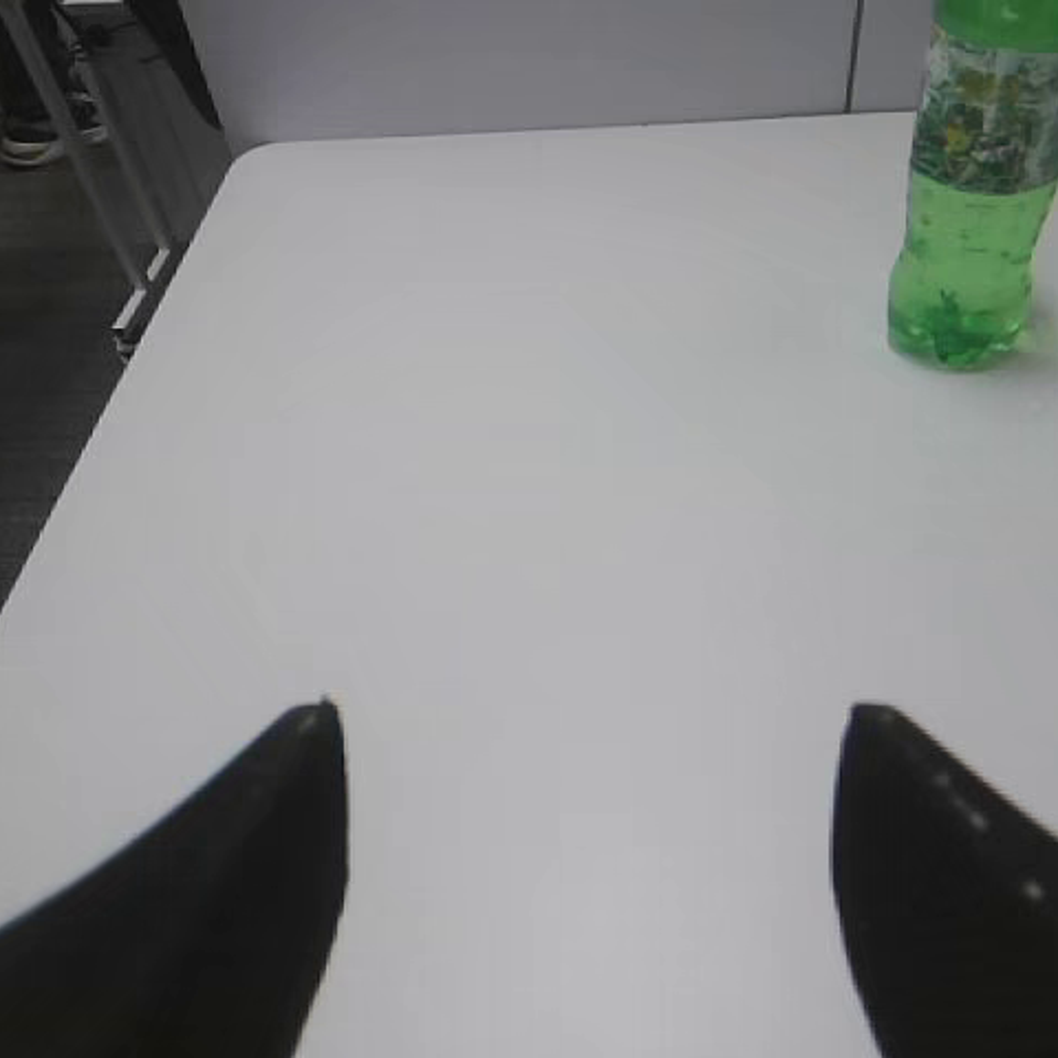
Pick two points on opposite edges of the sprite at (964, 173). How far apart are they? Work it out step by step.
True size ≈ 5.4 cm
Endpoints: (908, 165), (1056, 188)
Size in pixels = √((1056 − 908)² + (188 − 165)²) = 150 px
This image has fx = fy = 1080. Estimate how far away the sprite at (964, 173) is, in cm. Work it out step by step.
Depth = focal length × true size / size in pixels = 1080 × 5.4 / 150 = 38.9 cm
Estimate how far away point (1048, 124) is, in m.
0.379
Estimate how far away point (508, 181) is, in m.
0.588
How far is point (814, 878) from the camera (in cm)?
31.6
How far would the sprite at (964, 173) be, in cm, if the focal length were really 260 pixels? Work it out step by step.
Depth = focal length × true size / size in pixels = 260 × 5.4 / 150 = 9.4 cm
